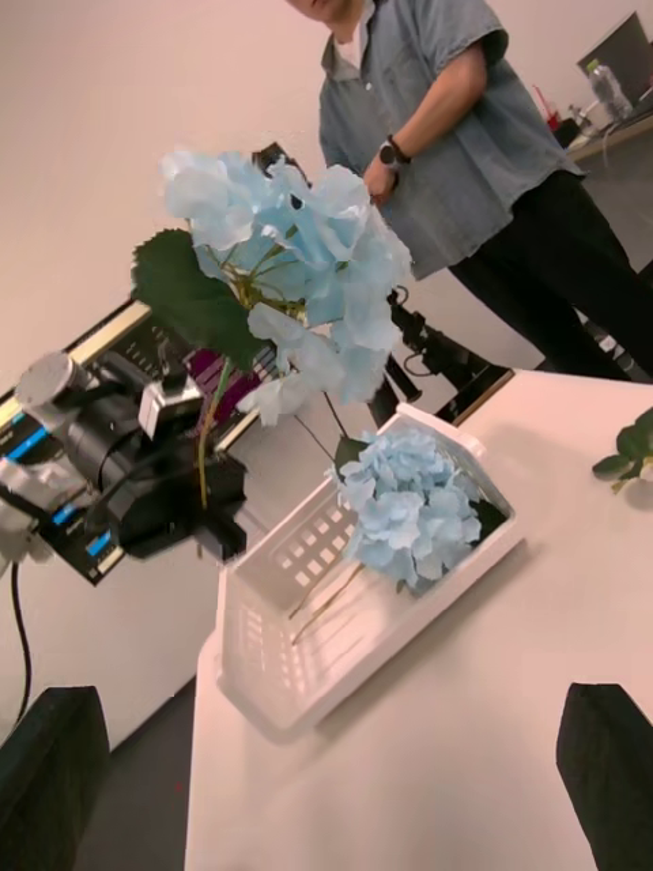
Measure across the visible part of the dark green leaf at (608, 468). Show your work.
Real size ≈ 3.5 cm
Opposite edges: (595, 475), (628, 459)
Size in the image = √((628 - 595)² + (475 - 459)²) = 37 px
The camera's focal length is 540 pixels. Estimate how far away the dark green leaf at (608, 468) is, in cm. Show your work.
Depth = focal length · real size / size in the image = 540 · 3.5 / 37 = 51.1 cm
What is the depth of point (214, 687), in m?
0.800
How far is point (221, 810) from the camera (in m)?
0.581
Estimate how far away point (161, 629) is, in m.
2.484
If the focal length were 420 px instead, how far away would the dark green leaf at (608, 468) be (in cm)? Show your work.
Depth = focal length · real size / size in the image = 420 · 3.5 / 37 = 39.7 cm
